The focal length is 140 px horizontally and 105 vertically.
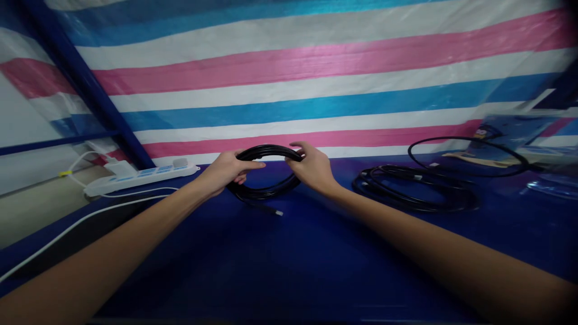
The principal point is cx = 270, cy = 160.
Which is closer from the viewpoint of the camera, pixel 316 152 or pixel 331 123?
pixel 316 152

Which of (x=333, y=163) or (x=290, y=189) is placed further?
(x=333, y=163)

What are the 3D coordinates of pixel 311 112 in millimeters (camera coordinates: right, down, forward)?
(122, -190, 421)

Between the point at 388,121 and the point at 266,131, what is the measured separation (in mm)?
354

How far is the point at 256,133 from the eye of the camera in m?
0.467

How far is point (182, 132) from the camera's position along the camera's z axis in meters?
0.460

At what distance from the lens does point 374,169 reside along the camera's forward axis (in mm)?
323

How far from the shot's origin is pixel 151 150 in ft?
1.643

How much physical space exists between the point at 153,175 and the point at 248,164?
32.5 cm

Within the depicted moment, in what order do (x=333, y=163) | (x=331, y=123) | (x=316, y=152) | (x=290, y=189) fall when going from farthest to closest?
(x=333, y=163)
(x=331, y=123)
(x=290, y=189)
(x=316, y=152)

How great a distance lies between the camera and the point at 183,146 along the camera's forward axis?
495 millimetres

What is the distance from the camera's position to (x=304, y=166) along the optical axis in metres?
0.233

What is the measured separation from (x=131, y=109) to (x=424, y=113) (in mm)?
825

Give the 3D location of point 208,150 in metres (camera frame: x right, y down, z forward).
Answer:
(-0.220, -0.052, 0.505)

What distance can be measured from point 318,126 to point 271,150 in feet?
0.920

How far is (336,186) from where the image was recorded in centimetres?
21.4

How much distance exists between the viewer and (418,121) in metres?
0.398

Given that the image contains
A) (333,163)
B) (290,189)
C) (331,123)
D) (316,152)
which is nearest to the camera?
(316,152)

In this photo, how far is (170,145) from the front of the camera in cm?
49.1

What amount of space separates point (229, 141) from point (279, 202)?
1.073ft

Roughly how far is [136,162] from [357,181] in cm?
64.8

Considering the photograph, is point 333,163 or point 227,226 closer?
point 227,226

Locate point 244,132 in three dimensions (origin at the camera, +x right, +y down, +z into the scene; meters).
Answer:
(-0.083, -0.125, 0.465)
